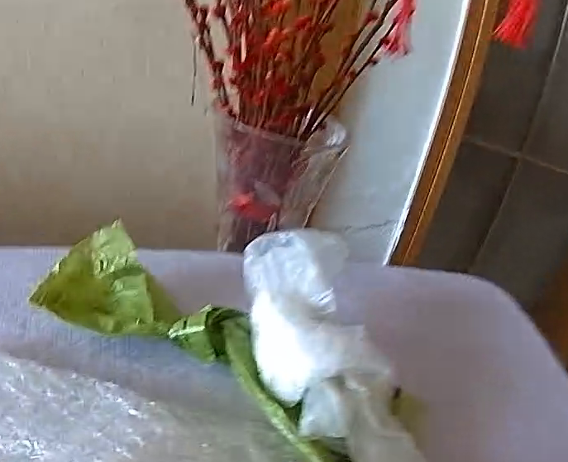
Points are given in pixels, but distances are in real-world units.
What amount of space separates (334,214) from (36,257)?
720 millimetres

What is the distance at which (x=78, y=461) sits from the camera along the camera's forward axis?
0.551ft

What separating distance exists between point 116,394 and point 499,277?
162.9cm

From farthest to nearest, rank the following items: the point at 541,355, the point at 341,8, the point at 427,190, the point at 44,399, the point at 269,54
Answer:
1. the point at 427,190
2. the point at 341,8
3. the point at 269,54
4. the point at 541,355
5. the point at 44,399

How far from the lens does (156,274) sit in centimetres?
28.6

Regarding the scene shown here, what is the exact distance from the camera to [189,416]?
0.203 metres

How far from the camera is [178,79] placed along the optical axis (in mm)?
749

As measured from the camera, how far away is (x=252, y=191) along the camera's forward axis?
1.572 feet

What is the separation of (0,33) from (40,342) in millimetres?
607

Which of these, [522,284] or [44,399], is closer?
[44,399]

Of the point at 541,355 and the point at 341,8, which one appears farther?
the point at 341,8

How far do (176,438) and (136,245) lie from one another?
71.7cm

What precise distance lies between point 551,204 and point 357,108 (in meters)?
0.993

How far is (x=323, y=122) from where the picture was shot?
1.556ft

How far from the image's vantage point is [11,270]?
0.848 ft

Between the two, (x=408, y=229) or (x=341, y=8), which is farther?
(x=408, y=229)

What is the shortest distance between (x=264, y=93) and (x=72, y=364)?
0.287 metres

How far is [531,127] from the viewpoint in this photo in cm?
132.1

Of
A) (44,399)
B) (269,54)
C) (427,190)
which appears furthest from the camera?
(427,190)

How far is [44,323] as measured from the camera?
0.749ft

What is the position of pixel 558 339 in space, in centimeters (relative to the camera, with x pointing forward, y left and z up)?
(163.3, -101.9, -31.1)

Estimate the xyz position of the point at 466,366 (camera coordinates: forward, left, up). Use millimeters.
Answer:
(287, -114, -74)

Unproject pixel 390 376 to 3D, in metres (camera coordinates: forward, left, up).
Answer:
(0.212, -0.048, -0.060)
